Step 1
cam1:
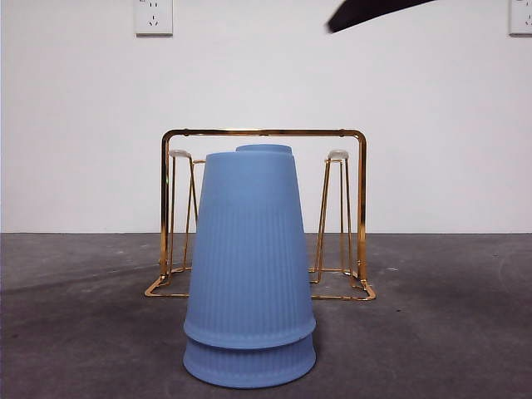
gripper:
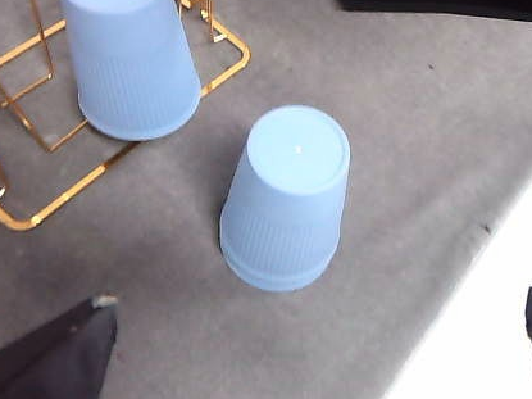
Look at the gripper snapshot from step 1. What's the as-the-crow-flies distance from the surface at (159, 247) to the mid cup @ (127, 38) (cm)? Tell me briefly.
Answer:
Looks like 15.2 cm.
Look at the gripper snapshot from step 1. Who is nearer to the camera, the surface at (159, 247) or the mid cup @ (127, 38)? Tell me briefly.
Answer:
Should be the mid cup @ (127, 38).
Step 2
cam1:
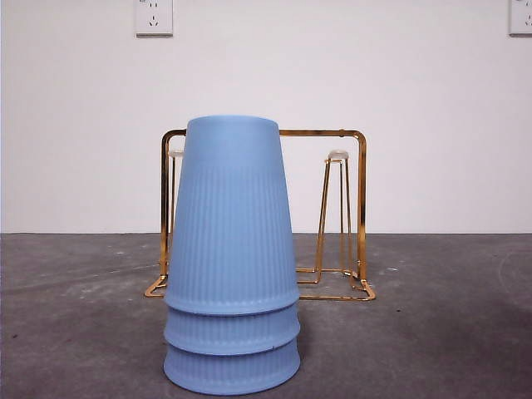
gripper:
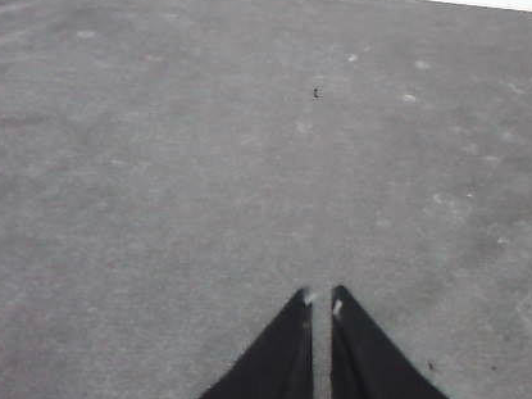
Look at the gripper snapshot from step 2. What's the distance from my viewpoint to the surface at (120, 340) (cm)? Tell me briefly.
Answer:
26.3 cm from the camera.
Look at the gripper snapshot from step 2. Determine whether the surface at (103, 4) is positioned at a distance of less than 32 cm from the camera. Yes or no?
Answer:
No
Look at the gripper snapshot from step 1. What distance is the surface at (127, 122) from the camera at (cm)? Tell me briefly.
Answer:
About 38.9 cm from the camera.
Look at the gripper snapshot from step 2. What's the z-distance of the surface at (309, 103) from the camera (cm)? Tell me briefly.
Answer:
44.9 cm.
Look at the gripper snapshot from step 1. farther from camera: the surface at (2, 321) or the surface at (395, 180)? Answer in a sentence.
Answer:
The farther one is the surface at (395, 180).
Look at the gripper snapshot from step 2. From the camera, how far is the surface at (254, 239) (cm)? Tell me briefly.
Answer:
31.8 cm, roughly.
